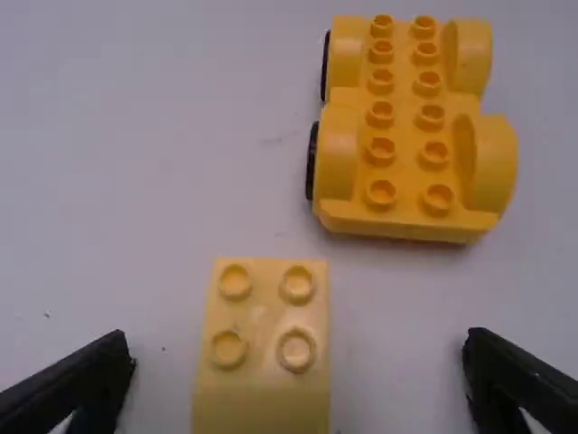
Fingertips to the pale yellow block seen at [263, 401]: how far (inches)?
Approximately 0.9in.
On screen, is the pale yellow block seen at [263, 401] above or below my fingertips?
Below.
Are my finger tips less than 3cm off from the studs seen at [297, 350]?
Yes.
